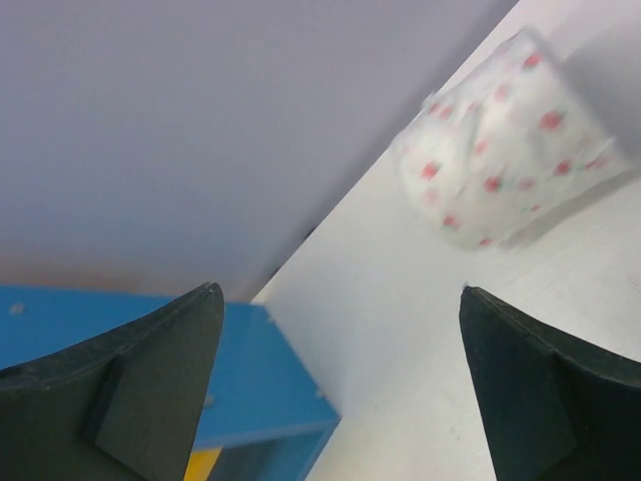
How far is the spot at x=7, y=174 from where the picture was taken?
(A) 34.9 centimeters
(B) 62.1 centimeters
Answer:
(A)
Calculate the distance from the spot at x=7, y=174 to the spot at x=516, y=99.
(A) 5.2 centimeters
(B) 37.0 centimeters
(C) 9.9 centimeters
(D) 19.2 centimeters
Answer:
(B)
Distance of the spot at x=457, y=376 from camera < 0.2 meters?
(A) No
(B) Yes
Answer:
(A)
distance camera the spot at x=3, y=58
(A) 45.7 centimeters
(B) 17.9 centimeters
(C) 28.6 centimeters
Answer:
(C)
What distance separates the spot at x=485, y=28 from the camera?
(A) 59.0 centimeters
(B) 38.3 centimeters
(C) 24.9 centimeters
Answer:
(B)
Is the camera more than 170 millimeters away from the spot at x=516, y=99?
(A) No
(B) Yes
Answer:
(B)
